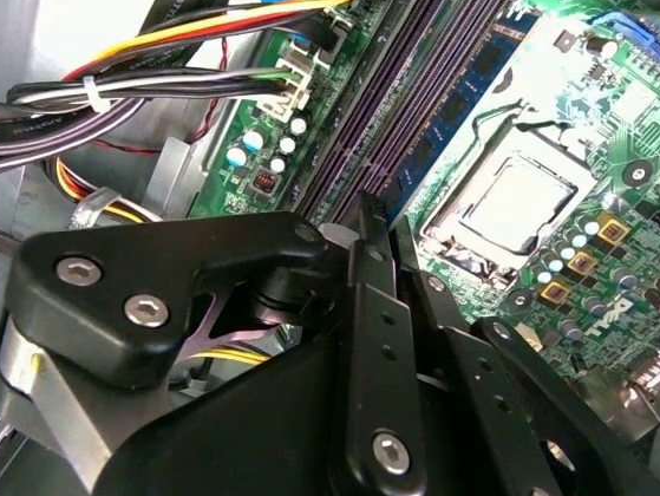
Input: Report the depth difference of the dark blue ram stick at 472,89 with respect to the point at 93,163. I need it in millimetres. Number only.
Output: -65
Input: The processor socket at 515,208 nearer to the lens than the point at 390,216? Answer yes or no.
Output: No.
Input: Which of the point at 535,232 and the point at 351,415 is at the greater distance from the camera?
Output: point at 535,232
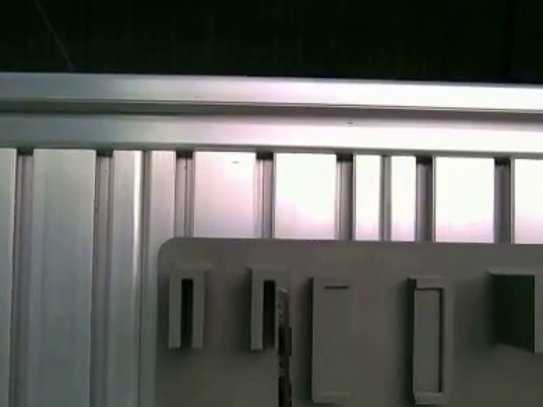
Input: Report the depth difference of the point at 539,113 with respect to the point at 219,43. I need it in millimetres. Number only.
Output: -803
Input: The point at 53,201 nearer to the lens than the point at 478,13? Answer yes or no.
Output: Yes.
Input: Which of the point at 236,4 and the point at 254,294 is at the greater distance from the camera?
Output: point at 236,4
